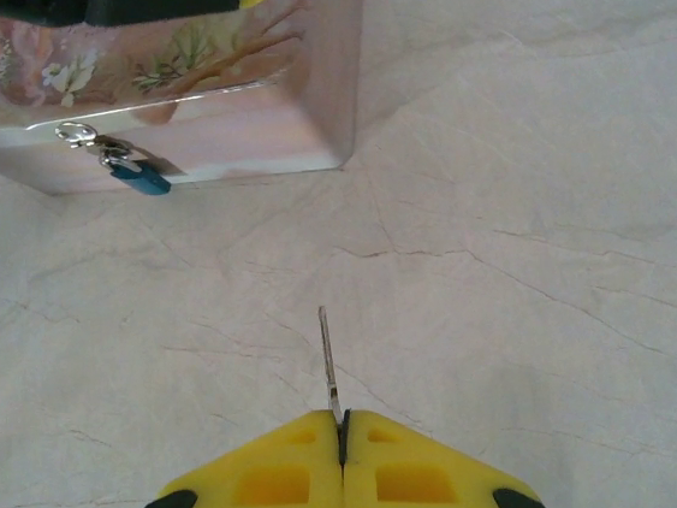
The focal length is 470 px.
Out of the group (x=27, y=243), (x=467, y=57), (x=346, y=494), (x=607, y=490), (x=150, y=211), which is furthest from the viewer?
(x=27, y=243)

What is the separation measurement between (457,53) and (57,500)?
342mm

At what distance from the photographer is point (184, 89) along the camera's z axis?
0.20 meters

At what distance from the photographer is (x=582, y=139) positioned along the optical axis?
22.7 cm

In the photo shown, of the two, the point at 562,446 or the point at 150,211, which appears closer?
the point at 562,446

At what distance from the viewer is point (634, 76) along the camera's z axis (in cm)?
22.7

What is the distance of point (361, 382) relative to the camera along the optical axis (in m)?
0.23

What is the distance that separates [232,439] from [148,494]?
58mm

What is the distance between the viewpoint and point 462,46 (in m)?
0.26

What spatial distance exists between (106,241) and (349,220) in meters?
0.17

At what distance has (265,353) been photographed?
0.25m

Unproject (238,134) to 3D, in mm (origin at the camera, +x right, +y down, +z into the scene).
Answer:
(-49, -59, 232)

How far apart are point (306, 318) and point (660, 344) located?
0.526ft

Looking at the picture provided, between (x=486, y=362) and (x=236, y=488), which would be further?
(x=486, y=362)

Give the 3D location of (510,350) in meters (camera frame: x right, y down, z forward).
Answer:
(0.077, 0.044, 0.212)

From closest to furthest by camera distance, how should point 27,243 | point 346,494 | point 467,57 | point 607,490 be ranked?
point 346,494 < point 607,490 < point 467,57 < point 27,243

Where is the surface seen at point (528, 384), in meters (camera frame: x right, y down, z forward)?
(0.083, 0.057, 0.206)

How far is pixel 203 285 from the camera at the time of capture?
0.28m

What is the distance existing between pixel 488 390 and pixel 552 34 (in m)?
0.18

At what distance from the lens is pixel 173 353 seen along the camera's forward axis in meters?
0.27

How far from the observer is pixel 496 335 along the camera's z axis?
21.6 cm

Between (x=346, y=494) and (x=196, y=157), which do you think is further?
(x=196, y=157)

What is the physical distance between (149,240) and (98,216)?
0.169 feet
